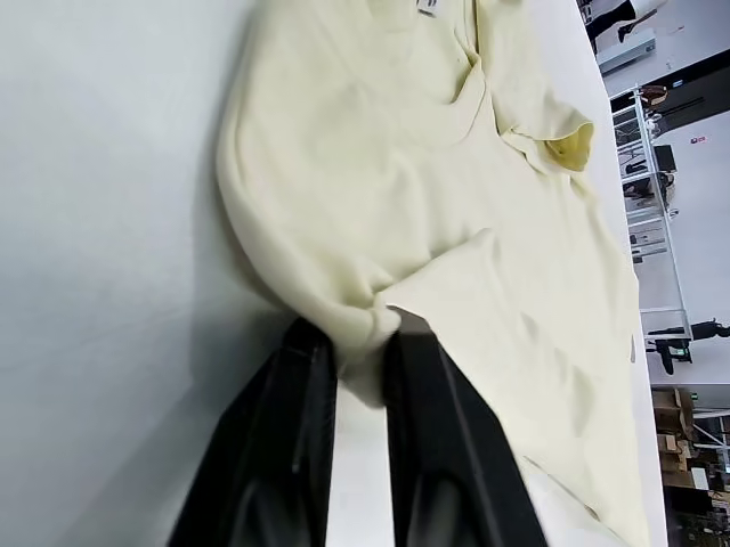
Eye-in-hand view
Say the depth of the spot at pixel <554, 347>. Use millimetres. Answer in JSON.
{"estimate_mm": 202}
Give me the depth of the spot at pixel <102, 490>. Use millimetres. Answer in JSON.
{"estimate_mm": 60}
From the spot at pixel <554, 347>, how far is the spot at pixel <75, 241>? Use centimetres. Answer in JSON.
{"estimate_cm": 21.9}
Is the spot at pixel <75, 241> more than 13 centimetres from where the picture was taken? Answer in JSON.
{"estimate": false}
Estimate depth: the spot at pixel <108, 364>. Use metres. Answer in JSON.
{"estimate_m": 0.063}
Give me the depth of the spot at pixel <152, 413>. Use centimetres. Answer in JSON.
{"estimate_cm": 6.8}
